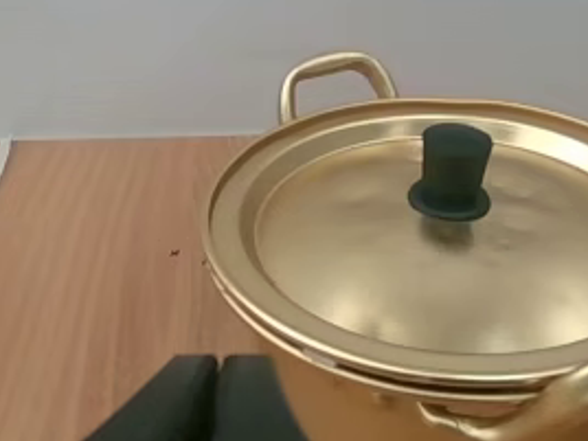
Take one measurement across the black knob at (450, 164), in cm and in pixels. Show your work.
True size: about 3.2 cm
Edge pixels: (447, 222), (453, 124)
Size in pixels = sqrt((453 - 447)^2 + (222 - 124)^2) = 98 px
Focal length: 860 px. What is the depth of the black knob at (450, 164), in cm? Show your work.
Depth = focal length * true size / size in pixels = 860 * 3.2 / 98 = 28.1 cm
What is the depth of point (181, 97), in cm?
48.2
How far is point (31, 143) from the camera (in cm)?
48.8
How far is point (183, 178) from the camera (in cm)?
45.3
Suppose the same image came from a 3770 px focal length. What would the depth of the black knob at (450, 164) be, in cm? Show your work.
Depth = focal length * true size / size in pixels = 3770 * 3.2 / 98 = 123.1 cm
